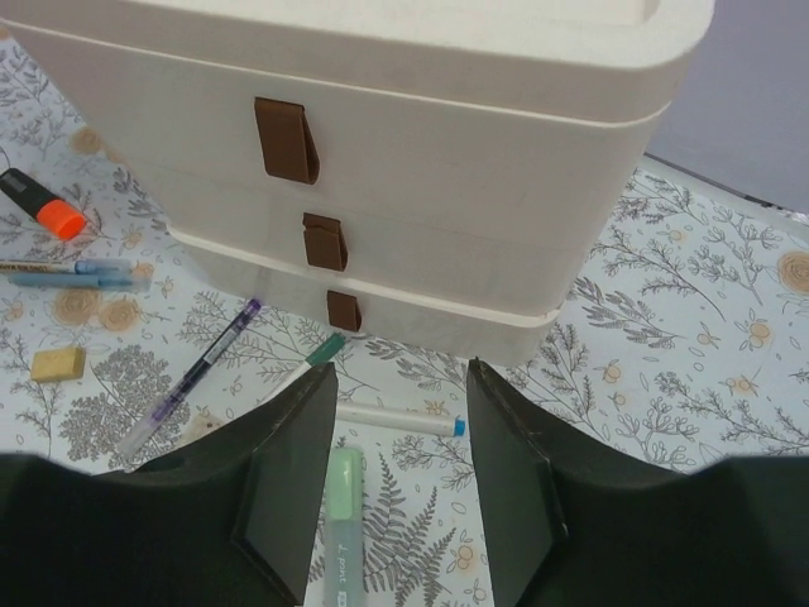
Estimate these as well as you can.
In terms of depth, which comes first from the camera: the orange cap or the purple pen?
purple pen
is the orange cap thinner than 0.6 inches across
No.
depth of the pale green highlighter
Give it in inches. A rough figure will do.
12
